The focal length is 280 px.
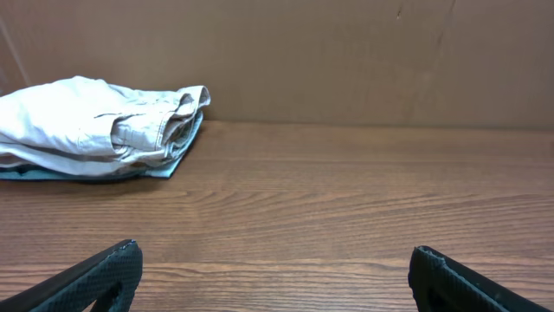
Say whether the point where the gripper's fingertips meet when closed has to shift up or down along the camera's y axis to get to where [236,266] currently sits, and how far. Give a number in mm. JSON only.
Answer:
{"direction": "down", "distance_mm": 81}

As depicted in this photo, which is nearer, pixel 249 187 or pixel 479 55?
pixel 249 187

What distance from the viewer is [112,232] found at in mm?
320

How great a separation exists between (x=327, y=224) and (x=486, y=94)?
53.2cm

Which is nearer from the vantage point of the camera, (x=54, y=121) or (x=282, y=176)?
(x=54, y=121)

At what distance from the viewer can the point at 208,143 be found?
52.3 cm

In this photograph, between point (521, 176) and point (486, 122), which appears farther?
point (486, 122)

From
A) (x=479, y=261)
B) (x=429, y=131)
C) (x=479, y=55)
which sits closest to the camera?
(x=479, y=261)

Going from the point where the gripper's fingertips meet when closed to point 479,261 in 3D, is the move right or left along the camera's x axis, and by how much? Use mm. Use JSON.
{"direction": "right", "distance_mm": 232}

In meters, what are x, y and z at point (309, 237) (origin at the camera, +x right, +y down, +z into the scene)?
(0.037, 0.096, 0.336)

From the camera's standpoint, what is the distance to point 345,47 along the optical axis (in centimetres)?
54.4

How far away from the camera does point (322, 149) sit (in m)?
0.53

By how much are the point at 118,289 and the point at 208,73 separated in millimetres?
529

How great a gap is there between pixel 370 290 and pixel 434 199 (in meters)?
0.21

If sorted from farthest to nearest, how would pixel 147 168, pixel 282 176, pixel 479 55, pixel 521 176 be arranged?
pixel 479 55 > pixel 521 176 > pixel 282 176 > pixel 147 168

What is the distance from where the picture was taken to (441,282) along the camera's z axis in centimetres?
7.8

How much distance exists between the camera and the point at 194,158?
47.4 cm

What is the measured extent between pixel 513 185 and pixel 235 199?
0.46 m

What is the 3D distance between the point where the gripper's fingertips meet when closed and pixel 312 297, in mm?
203

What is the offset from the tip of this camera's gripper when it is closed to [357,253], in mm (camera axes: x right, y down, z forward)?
(92, 76, 223)

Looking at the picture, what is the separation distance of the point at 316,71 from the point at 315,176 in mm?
236

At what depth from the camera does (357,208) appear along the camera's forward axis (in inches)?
15.26

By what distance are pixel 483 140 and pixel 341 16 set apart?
419mm

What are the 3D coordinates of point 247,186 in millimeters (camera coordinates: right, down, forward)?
(-46, 44, 415)

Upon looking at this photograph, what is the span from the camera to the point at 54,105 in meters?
0.37

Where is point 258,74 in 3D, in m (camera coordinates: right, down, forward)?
(-0.040, -0.166, 0.566)

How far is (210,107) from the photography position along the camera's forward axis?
60.2 centimetres
